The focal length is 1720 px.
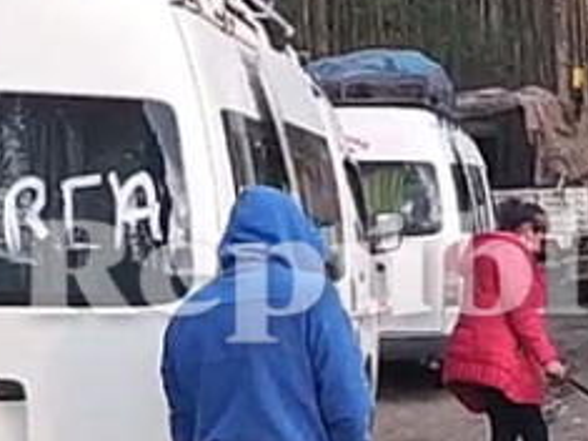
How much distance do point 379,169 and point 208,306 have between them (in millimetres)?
9191

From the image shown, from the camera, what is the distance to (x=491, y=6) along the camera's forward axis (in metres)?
38.9

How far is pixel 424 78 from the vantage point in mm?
18429

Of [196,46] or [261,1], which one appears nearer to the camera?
[196,46]

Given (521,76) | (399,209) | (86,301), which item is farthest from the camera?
(521,76)

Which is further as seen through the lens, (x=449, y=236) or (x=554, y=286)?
(x=554, y=286)

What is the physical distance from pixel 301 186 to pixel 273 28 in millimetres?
852

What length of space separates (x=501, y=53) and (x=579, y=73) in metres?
1.91

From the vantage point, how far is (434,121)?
14.1 metres

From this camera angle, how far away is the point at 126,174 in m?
5.00

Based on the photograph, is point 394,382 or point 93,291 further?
point 394,382

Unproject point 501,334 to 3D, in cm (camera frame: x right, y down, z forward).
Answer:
(95, 52, 782)

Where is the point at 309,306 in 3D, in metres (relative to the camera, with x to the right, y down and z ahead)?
(0.04, 0.22, 4.44)

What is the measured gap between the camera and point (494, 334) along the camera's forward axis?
25.7ft

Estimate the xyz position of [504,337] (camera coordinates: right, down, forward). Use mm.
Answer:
(960, 531, 7825)

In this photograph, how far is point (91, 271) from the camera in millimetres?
4929

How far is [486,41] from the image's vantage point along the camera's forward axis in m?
38.6

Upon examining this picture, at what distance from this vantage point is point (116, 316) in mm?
4897

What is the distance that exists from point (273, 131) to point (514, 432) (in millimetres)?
2304

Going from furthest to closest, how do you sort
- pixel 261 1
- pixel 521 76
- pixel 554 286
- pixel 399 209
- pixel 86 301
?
pixel 521 76, pixel 554 286, pixel 399 209, pixel 261 1, pixel 86 301

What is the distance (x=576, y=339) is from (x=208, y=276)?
475 inches

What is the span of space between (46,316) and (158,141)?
604mm

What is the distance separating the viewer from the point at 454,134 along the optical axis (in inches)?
598
